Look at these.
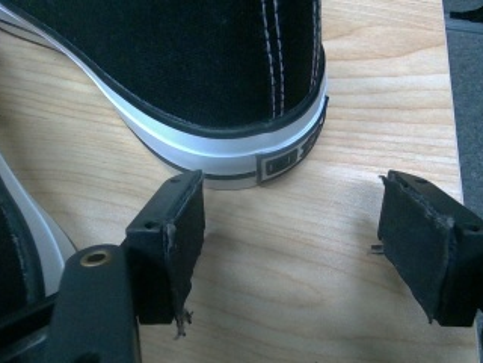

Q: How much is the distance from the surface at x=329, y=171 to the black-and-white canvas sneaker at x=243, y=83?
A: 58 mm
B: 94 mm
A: A
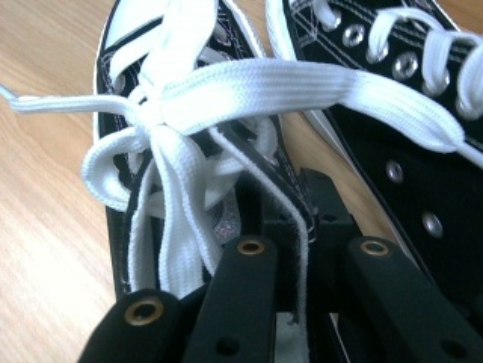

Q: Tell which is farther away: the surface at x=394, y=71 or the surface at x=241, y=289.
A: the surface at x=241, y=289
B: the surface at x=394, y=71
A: B
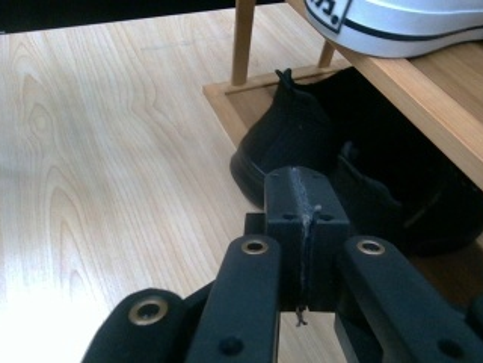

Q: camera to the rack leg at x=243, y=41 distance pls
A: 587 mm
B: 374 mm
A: B
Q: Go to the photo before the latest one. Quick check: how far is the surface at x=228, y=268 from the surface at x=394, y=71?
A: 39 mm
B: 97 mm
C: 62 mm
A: B
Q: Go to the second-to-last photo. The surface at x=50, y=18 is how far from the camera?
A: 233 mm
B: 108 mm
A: A
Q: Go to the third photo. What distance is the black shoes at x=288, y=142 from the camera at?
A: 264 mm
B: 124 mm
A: A
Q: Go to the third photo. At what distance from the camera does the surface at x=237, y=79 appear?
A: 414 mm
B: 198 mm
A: A
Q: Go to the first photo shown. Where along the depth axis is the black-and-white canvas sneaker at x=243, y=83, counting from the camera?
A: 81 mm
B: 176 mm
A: A
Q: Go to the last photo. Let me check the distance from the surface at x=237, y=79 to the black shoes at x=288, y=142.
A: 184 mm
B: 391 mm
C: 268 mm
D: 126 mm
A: A
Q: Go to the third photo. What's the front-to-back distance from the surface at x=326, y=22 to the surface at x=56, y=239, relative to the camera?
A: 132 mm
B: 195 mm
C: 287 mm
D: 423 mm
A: A
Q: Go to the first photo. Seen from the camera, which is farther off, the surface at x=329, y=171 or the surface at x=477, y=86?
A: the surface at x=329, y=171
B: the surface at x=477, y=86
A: B
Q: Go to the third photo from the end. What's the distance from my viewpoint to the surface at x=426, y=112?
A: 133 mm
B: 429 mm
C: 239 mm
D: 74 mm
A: A
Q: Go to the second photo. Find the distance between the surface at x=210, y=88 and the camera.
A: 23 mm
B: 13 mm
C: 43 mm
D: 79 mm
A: D
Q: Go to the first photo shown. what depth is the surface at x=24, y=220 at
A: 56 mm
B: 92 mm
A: B
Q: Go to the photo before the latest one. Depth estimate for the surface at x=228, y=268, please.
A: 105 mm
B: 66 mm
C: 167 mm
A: B
